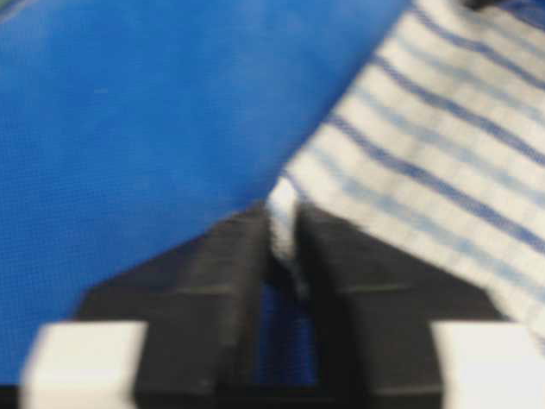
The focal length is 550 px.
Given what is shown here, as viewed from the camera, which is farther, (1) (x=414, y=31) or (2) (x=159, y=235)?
(1) (x=414, y=31)

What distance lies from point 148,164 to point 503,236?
0.113 meters

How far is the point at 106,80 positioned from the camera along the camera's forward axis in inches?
6.80

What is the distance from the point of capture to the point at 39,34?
0.178 metres

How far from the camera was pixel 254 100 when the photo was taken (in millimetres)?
174

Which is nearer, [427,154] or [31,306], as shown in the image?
[31,306]

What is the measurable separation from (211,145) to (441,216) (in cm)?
7.5

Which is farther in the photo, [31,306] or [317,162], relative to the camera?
[317,162]

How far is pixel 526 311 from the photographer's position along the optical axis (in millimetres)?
169

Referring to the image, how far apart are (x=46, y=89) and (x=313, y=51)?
0.285 ft

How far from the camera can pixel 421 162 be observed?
17.9 cm

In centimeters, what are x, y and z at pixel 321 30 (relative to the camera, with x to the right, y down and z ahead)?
(1.7, -5.9, 18.7)

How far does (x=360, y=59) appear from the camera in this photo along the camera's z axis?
0.189 metres

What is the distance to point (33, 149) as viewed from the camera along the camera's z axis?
0.532 ft

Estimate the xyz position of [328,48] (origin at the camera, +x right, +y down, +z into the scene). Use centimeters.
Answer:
(1.9, -5.2, 18.4)

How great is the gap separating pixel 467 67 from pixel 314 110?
0.057m

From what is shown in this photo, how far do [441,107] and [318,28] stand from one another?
50mm

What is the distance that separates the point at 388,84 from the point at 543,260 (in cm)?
7.5

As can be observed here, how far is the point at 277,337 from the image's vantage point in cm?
15.2

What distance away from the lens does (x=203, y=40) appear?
0.595 ft

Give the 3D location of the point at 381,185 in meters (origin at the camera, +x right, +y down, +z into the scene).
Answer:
(0.035, -0.006, 0.176)
